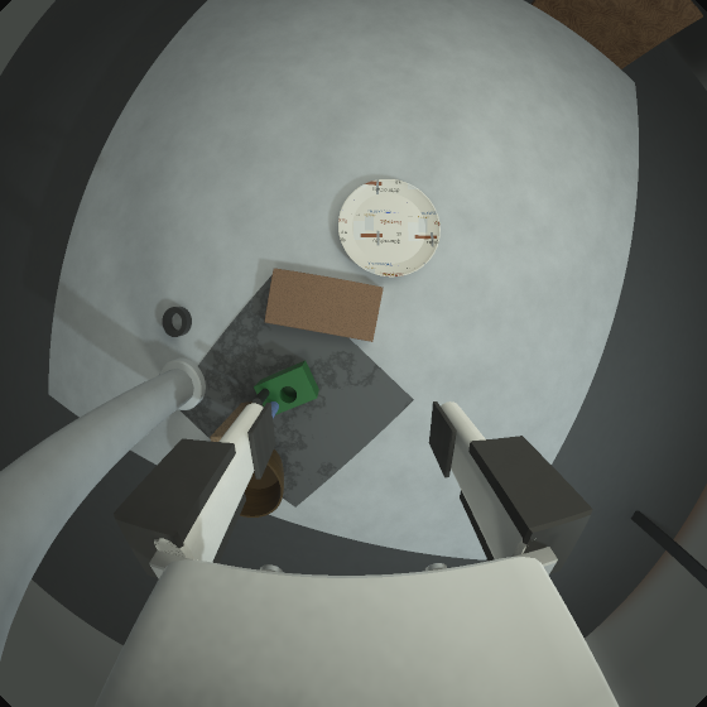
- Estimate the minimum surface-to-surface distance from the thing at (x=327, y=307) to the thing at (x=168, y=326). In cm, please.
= 13.7
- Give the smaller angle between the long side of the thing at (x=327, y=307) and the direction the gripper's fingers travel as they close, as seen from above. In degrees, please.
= 11
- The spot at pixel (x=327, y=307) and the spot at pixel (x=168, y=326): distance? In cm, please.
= 27.4
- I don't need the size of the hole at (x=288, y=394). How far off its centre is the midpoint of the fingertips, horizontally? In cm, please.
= 11.9
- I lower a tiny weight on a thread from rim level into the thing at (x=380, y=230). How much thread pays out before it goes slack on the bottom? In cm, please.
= 1.0
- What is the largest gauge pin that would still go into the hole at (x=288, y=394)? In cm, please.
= 2.7
